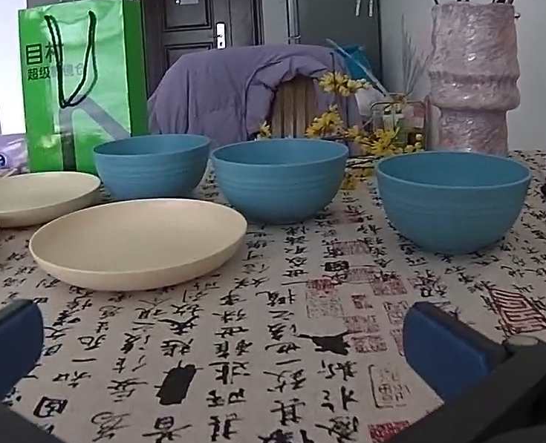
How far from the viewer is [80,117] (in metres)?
0.768

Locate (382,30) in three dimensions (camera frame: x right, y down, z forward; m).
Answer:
(0.673, -1.128, 3.124)

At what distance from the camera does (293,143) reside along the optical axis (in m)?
0.662

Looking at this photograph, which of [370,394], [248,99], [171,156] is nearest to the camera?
[370,394]

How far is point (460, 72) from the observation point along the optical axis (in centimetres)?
71.3

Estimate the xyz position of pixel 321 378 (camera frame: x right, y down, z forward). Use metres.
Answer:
(0.029, 0.093, 0.317)

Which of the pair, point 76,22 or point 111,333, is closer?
point 111,333

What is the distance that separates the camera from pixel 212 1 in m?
4.830

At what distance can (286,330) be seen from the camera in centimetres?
37.6

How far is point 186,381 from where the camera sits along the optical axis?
316mm

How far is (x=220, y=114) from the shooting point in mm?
1423

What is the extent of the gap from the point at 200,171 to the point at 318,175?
0.593 feet

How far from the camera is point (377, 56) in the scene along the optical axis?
10.696 ft

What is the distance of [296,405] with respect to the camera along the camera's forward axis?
0.293 metres

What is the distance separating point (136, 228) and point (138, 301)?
0.501 ft

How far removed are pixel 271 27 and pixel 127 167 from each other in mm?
4556

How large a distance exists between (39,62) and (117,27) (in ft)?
0.443

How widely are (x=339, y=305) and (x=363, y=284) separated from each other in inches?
1.63

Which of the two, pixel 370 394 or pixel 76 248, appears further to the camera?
pixel 76 248

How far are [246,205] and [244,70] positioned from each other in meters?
0.946

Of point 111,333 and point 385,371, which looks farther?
point 111,333

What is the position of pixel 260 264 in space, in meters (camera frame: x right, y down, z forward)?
(-0.011, 0.038, 0.485)

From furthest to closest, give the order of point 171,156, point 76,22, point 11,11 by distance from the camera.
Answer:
1. point 11,11
2. point 76,22
3. point 171,156
